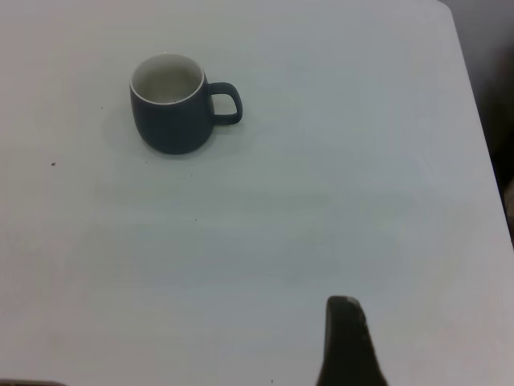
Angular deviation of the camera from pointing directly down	32°
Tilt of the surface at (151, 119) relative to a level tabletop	87°
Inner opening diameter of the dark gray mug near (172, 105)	7.7 cm
